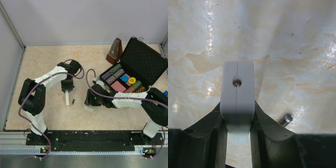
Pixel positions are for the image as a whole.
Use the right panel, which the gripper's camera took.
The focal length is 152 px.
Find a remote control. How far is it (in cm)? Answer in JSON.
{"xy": [238, 92], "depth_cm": 9.0}
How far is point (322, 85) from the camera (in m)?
0.163
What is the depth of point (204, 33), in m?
0.163
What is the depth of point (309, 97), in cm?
17.6
